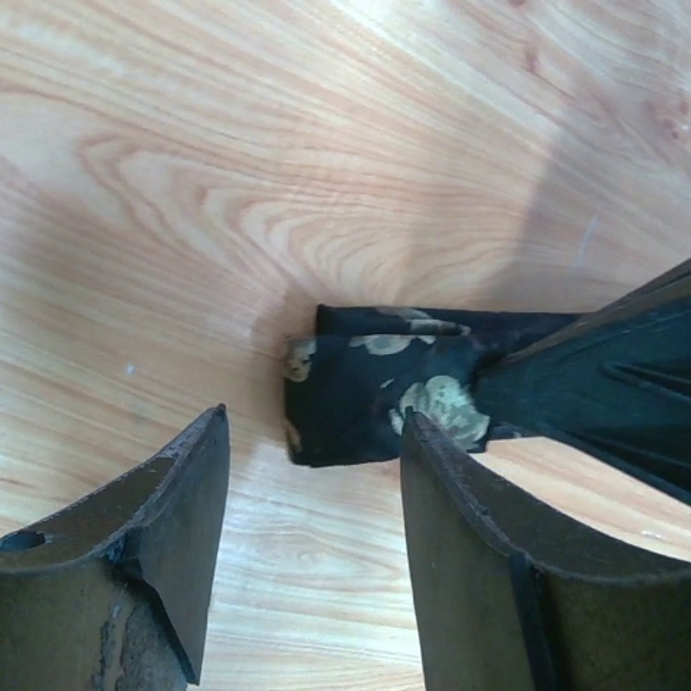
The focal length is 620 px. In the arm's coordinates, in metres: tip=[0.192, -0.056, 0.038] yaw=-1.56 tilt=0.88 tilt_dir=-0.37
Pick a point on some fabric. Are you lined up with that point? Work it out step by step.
Fabric: at (392, 359)
Spot straight below the gripper: (266, 400)
Offset right in the picture ~ 0.028 m
Offset up in the picture ~ 0.013 m
Picture right, in the arm's axes = (cos(yaw), sin(yaw)) = (cos(-1.56), sin(-1.56)) = (0.011, -1.000)
Picture up, in the arm's axes = (-sin(yaw), cos(yaw)) = (1.000, 0.011)
Move = offset right * picture right + offset up * picture up = 0.028 * (0.011, -1.000) + 0.013 * (1.000, 0.011) = (0.013, -0.028) m
Goal = tip + move = (0.192, -0.056) + (0.013, -0.028) = (0.205, -0.084) m
Distance to move = sqrt(0.013**2 + (-0.028)**2) = 0.031 m
Lined up (within 0.02 m)? 0.031 >= 0.02, so no
